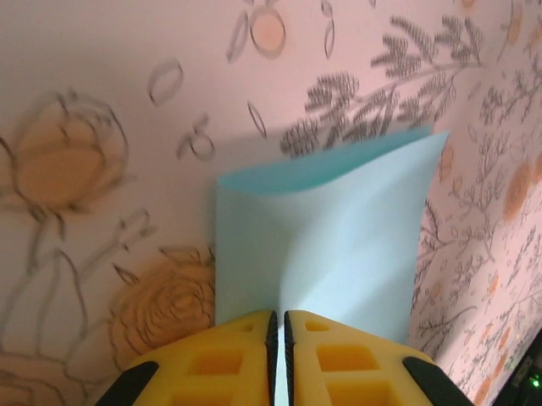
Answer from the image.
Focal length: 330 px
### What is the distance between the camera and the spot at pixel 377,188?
roughly 10.7 centimeters

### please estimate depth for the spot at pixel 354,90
roughly 9.1 centimeters

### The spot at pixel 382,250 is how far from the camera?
roughly 12.0 centimeters

